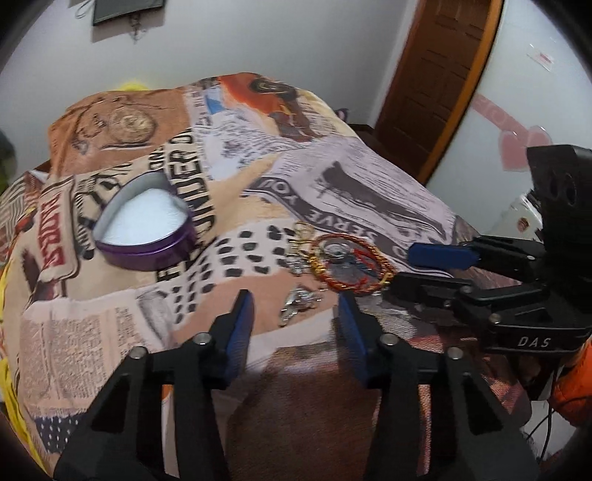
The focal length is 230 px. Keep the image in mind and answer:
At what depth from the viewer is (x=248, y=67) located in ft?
3.608

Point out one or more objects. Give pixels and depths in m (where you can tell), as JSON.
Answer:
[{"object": "open tin", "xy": [146, 229], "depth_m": 0.167}, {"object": "small silver trinket", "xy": [300, 305], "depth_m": 0.133}, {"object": "newspaper-print bedspread", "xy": [370, 178], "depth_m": 0.311}, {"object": "red-and-gold braided bangle", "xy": [352, 265]}]

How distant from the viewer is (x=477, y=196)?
2.859 feet

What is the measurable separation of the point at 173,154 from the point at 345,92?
6.108 feet

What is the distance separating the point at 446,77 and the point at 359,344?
6.743ft

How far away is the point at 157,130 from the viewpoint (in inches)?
16.21

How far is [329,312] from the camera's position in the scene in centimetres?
13.1

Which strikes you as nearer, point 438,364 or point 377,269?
point 438,364

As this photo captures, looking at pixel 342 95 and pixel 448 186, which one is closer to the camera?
pixel 448 186

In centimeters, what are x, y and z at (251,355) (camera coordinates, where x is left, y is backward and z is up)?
(2.3, -10.5, -6.0)

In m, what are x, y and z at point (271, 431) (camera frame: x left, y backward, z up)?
(0.011, -0.076, -0.090)

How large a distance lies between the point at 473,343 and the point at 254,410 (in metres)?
0.131

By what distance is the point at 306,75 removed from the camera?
1.337 metres

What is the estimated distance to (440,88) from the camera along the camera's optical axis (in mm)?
1248

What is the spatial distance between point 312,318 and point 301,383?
4.1 cm

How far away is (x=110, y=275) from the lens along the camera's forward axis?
0.502 feet

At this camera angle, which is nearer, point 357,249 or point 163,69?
point 357,249

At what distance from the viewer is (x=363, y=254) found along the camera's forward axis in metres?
0.172
